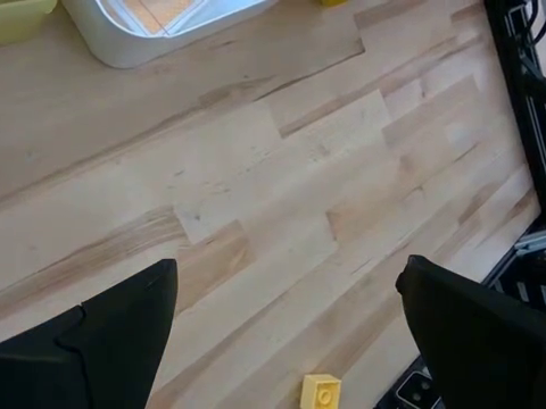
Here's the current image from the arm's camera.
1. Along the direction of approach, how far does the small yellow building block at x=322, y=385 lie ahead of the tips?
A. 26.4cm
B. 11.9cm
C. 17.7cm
C
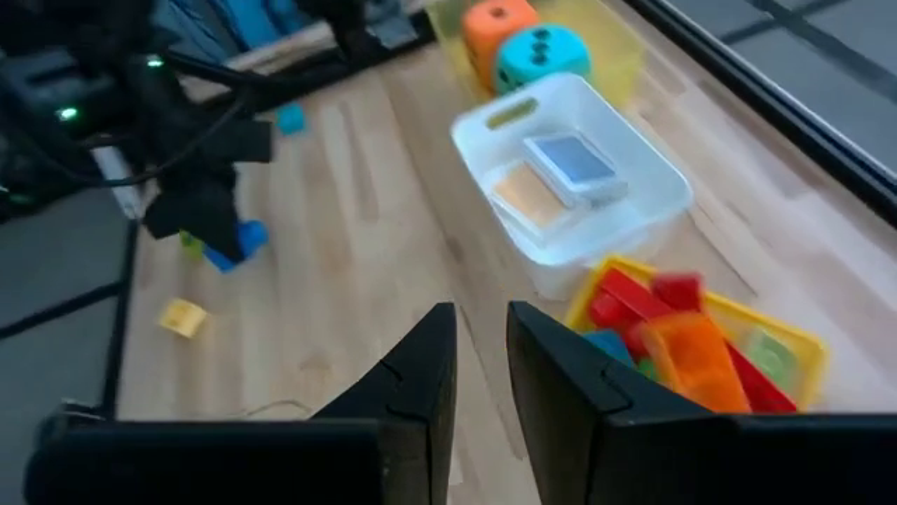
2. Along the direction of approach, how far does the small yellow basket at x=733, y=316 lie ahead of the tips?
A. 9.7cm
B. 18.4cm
B
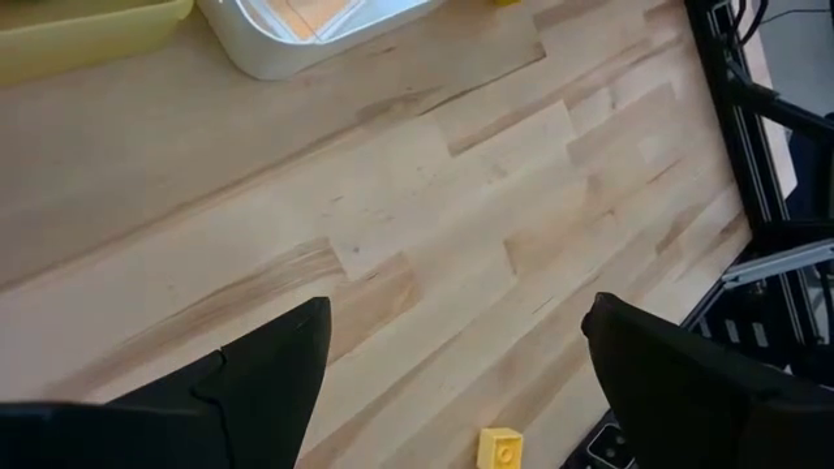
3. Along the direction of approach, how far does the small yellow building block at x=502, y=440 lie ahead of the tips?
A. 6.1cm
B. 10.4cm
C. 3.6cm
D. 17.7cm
D
